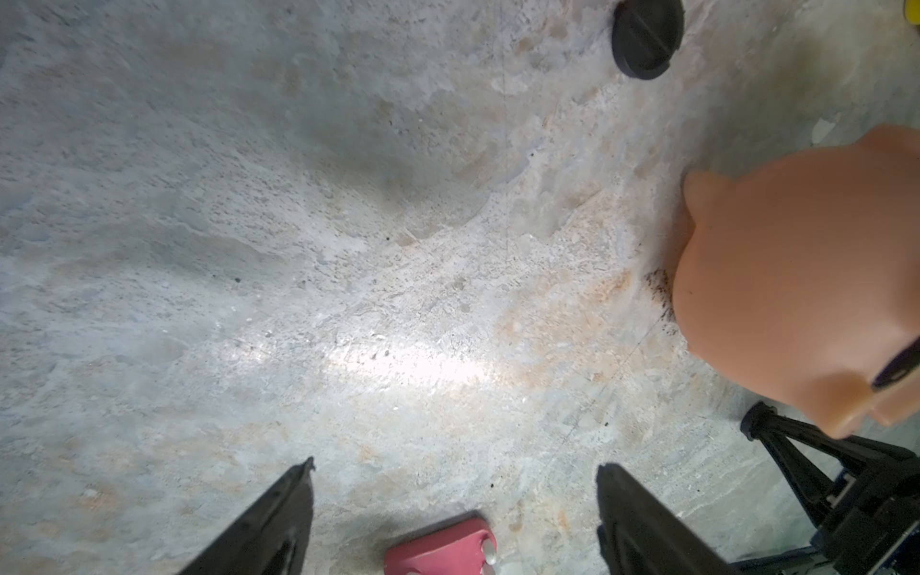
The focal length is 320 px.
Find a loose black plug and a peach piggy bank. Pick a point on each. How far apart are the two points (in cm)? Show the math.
Loose black plug: pixel (647, 37), depth ≈ 14.7 cm
Peach piggy bank: pixel (797, 278), depth ≈ 13.2 cm
Difference across the image ≈ 11.6 cm
Depth difference = 14.7 - 13.2 = 1.5 cm
Total distance = √(difference across the image² + depth difference²) = √(11.6² + 1.5²) = 11.7 cm
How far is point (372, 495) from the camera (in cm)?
18.9
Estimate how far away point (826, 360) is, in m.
0.128
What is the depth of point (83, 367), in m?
0.127
